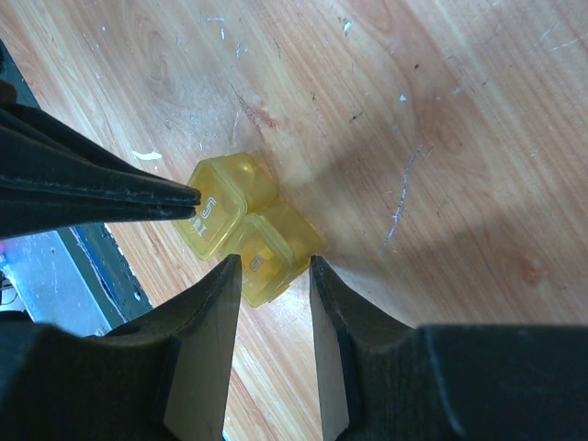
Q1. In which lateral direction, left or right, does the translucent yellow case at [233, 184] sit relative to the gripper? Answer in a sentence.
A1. With the gripper as reference, the translucent yellow case at [233, 184] sits to the left.

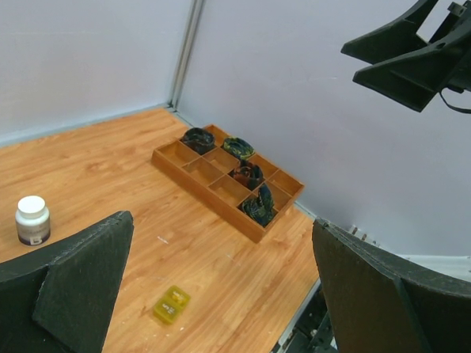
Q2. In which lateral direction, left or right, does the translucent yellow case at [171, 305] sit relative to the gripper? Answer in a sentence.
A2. With the gripper as reference, the translucent yellow case sits to the left.

